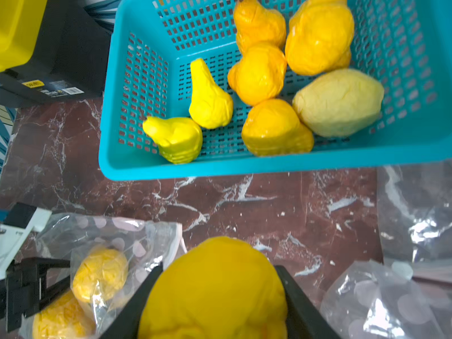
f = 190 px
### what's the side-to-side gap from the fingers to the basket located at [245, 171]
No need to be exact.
1 in right

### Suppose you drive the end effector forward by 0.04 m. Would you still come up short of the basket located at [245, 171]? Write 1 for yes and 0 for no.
1

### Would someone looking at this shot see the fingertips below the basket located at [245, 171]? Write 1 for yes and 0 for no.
1

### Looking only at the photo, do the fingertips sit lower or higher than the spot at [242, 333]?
higher

